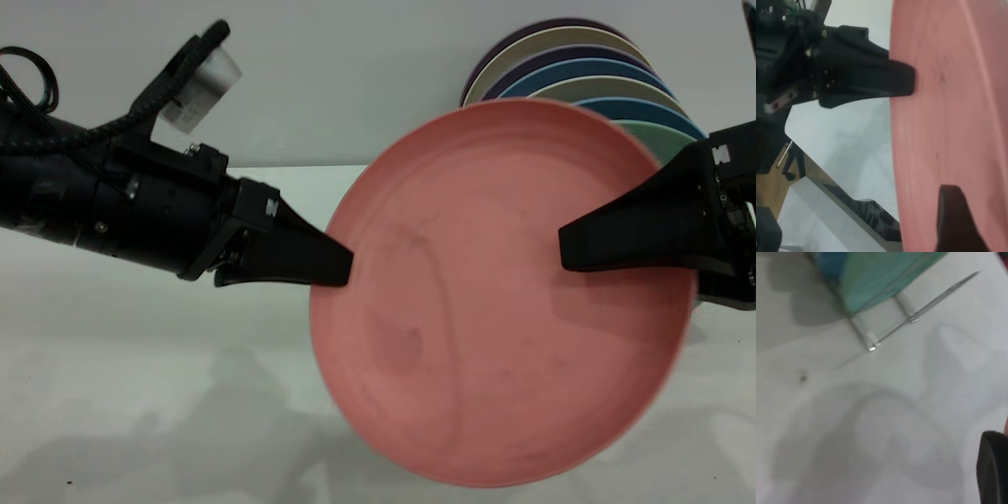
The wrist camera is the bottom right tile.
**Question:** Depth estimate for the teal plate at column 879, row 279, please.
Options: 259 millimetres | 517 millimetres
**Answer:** 259 millimetres

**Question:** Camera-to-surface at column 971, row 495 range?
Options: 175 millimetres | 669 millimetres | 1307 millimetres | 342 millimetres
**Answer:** 342 millimetres

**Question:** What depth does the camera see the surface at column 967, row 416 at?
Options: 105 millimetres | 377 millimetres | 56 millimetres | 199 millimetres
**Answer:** 377 millimetres

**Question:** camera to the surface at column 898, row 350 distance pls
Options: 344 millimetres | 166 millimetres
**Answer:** 344 millimetres

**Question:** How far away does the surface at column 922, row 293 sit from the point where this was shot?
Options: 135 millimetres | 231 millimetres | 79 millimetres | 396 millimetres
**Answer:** 396 millimetres

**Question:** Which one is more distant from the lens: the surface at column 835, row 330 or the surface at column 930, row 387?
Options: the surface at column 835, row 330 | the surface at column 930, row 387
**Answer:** the surface at column 930, row 387

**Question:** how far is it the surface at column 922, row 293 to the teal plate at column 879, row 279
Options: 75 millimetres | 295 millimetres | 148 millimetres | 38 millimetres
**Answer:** 148 millimetres

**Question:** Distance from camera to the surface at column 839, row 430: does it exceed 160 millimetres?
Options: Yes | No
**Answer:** Yes

